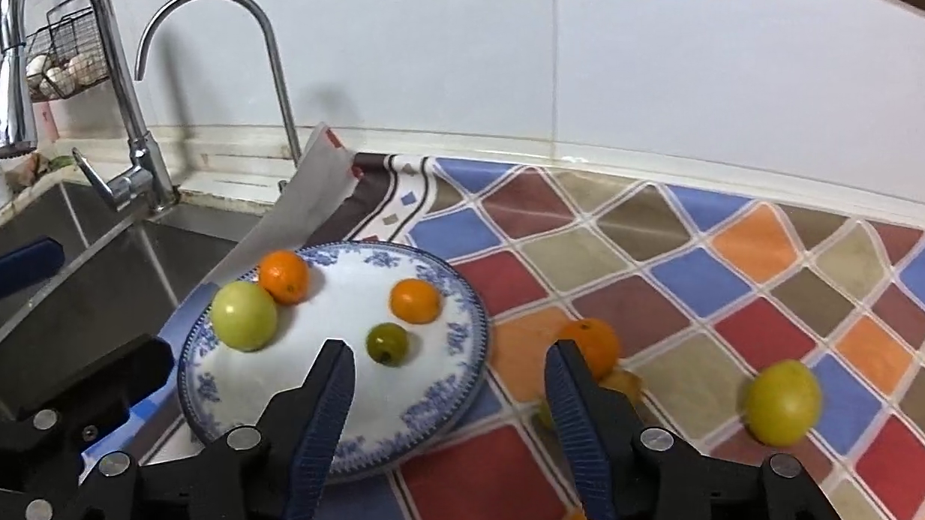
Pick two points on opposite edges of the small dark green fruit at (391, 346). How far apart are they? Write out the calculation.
Actual size ~ 2.8 cm
Endpoints: (368, 333), (407, 355)
Size in pixels = sqrt((407 - 368)**2 + (355 - 333)**2) = 45 px
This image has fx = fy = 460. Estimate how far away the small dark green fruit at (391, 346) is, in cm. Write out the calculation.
Depth = focal length * actual size / size in pixels = 460 * 2.8 / 45 = 28.6 cm
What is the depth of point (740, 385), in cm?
24.7
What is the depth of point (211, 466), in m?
0.066
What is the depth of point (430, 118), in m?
0.456
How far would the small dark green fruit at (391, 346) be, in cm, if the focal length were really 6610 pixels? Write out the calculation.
Depth = focal length * actual size / size in pixels = 6610 * 2.8 / 45 = 411.3 cm
